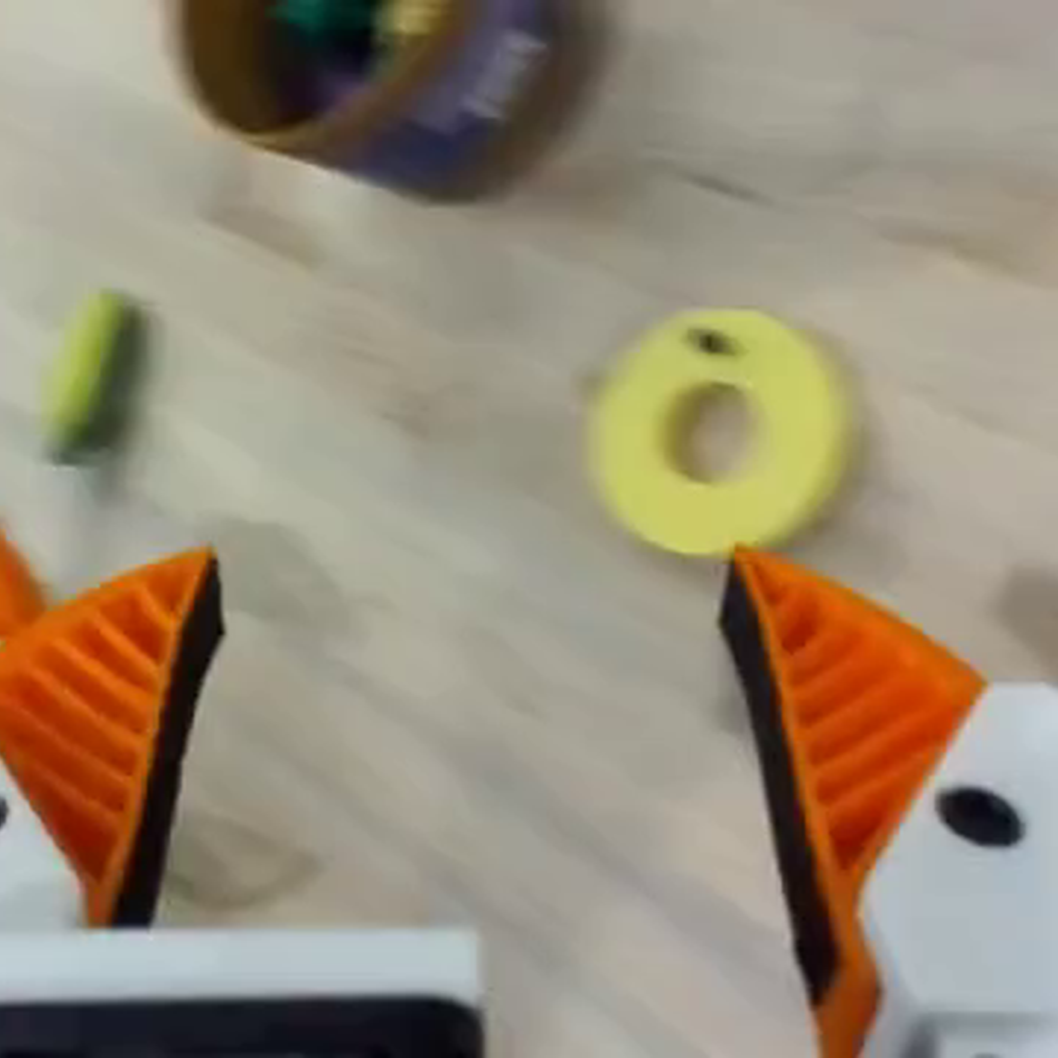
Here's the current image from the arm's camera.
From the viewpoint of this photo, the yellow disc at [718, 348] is 39 centimetres away.
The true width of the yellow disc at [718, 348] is 9 centimetres.
